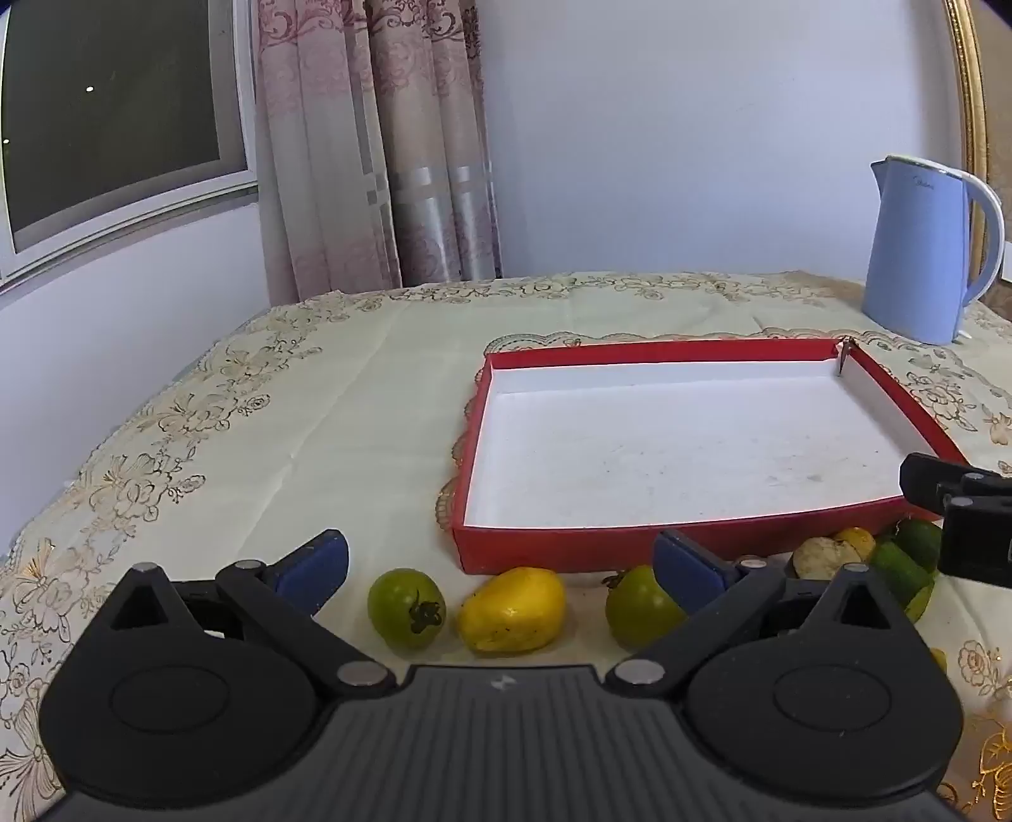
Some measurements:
Query: Which one's further back, the shallow red cardboard tray or the yellow fruit seen at (x=518, y=612)?
Result: The shallow red cardboard tray
Query: check: width of the yellow fruit seen at (x=518, y=612) < 6 cm? Reply YES or NO.
Result: YES
